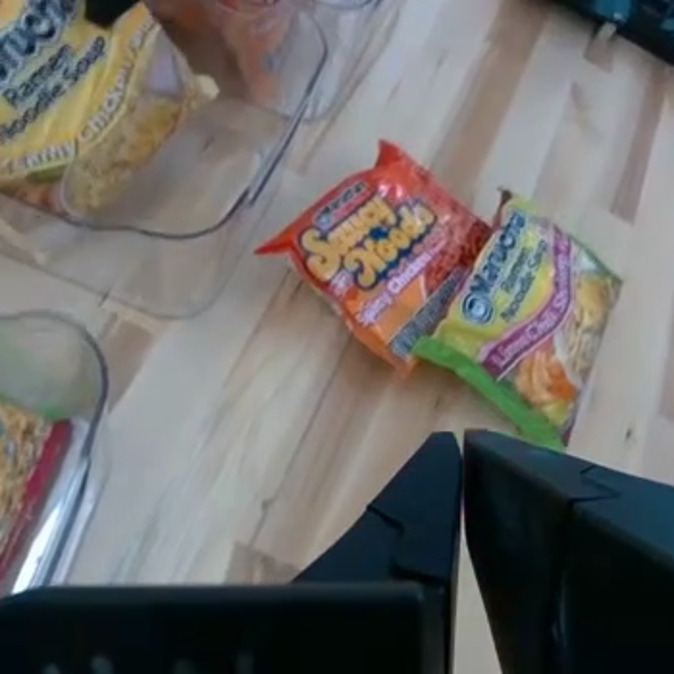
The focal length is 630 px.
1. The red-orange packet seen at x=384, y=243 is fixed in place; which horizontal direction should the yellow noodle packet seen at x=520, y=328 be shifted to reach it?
left
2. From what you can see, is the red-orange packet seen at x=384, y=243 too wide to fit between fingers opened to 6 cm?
Yes.
